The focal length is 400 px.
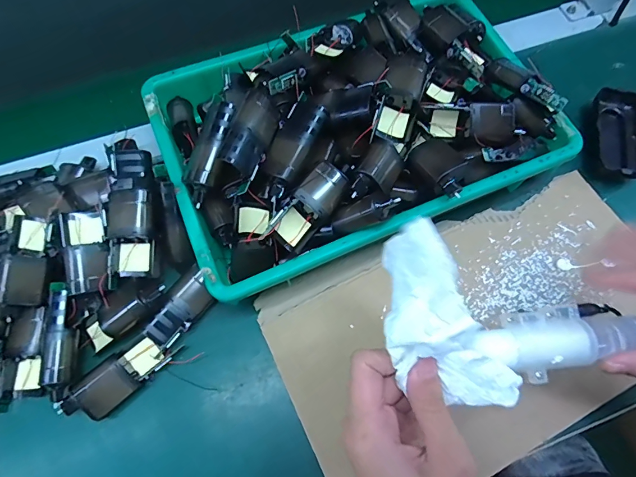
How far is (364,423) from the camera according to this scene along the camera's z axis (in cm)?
21.6

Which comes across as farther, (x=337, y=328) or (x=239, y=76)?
(x=239, y=76)

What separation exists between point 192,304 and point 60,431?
14.9 cm

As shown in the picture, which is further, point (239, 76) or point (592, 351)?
point (239, 76)

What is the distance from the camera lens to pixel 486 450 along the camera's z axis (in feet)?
1.099

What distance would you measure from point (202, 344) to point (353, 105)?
0.822 ft

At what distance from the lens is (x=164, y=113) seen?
409mm

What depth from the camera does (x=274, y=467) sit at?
0.332m

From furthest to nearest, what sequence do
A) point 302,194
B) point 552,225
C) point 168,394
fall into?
point 552,225
point 168,394
point 302,194

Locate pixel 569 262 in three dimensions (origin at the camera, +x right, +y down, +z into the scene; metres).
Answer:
(0.244, 0.024, 0.376)

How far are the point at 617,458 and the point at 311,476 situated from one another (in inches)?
34.66

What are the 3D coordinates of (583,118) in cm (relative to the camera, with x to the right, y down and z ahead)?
(31.2, -14.1, 45.3)

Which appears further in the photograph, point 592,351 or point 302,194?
point 302,194

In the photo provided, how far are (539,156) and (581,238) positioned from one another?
0.097m

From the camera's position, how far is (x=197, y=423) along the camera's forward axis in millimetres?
348

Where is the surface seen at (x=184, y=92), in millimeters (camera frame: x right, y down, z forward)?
(-137, -151, 419)

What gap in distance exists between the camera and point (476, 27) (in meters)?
0.401

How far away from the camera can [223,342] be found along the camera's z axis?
368 millimetres

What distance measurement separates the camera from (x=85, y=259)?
0.356 meters

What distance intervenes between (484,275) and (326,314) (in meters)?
0.157

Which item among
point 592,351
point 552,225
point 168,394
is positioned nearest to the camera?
point 592,351

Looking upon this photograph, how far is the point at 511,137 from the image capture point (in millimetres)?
370

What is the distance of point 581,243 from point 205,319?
0.373m
